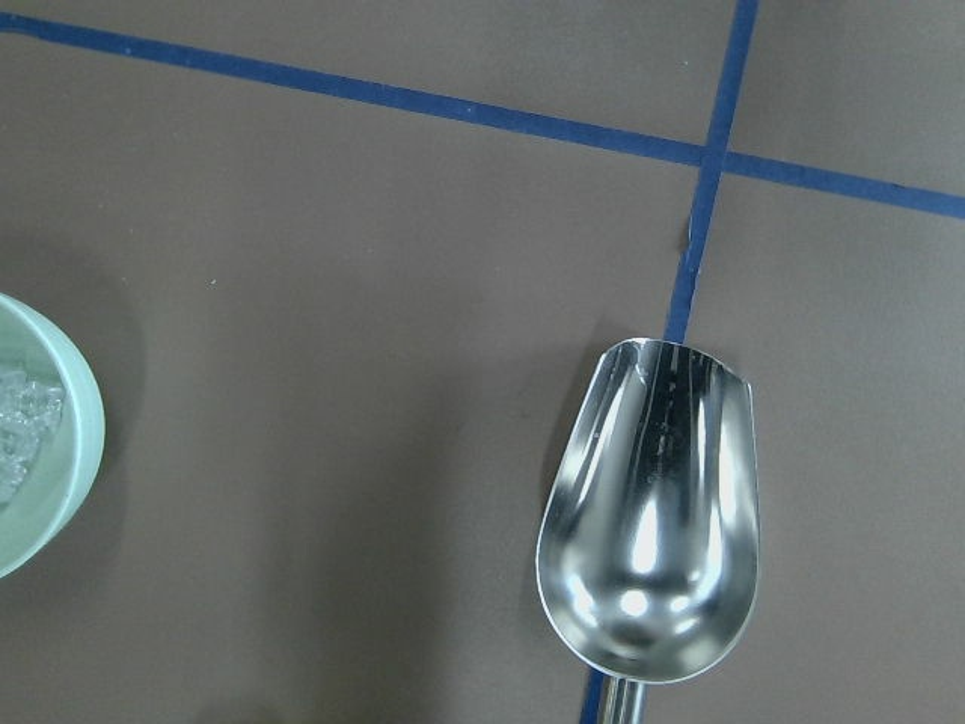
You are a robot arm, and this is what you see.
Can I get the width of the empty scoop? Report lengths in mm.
96

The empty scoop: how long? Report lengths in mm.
150

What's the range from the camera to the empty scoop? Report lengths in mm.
315

